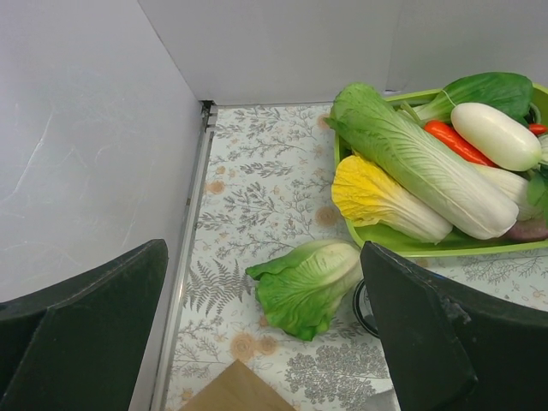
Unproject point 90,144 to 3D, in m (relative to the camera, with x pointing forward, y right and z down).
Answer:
(0.431, -0.229, -0.083)

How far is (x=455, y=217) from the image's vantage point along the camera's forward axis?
449 millimetres

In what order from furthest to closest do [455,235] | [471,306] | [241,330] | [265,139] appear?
[265,139]
[241,330]
[455,235]
[471,306]

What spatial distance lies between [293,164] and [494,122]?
33.1 cm

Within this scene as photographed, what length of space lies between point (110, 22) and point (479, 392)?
558 mm

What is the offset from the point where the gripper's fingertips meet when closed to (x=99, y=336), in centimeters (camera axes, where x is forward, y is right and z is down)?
(-5.8, -4.5, 1.7)

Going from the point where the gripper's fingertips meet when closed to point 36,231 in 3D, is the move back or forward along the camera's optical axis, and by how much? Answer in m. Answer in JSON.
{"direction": "forward", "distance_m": 0.206}

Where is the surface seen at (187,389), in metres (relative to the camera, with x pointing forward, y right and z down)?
(0.547, -0.130, 0.297)

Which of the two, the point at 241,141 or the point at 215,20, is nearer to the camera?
the point at 215,20

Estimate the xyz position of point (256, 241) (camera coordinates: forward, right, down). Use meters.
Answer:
(0.616, -0.020, 0.059)

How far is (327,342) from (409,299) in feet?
1.550

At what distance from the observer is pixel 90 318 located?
86 mm

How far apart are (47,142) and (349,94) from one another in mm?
404

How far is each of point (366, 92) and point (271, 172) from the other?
23.4 cm

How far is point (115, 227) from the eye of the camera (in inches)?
19.03

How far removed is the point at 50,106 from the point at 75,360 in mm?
380

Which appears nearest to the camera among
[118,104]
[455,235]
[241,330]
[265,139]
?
[118,104]

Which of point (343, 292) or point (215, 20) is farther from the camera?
point (215, 20)

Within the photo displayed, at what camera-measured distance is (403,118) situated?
48.4cm

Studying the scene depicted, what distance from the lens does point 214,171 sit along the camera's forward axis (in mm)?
686

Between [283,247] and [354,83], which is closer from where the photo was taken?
[354,83]

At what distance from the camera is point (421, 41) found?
0.552 meters

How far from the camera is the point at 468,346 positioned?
71mm

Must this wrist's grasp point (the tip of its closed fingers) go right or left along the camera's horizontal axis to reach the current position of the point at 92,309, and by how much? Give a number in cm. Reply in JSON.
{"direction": "left", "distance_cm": 4.4}

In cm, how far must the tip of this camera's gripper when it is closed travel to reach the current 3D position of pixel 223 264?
47.6

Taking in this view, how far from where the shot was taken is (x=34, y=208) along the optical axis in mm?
353

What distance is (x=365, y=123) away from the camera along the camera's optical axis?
490mm
